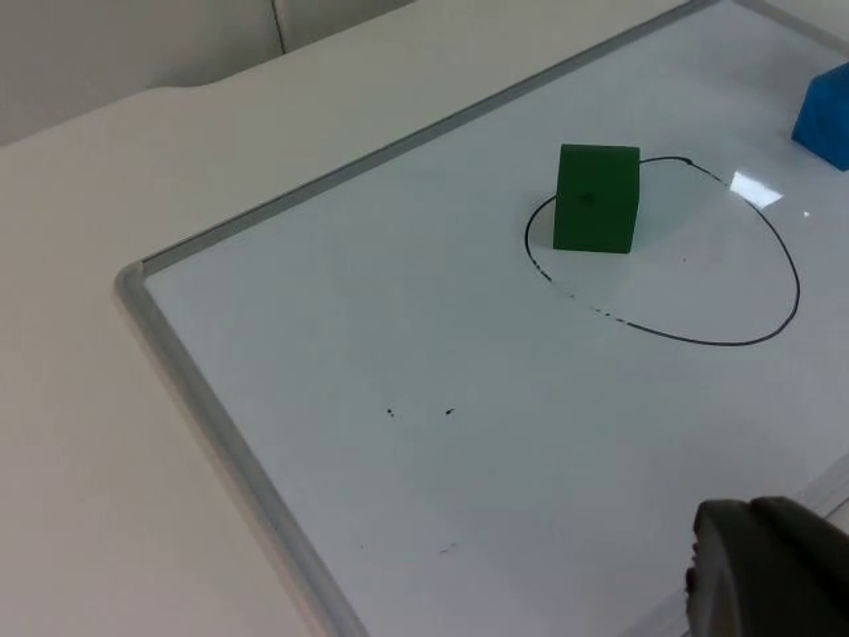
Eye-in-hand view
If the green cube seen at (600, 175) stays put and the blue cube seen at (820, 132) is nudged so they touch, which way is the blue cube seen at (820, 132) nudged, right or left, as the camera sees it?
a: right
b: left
b
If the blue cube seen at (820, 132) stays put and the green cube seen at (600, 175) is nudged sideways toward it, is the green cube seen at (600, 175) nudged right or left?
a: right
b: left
a
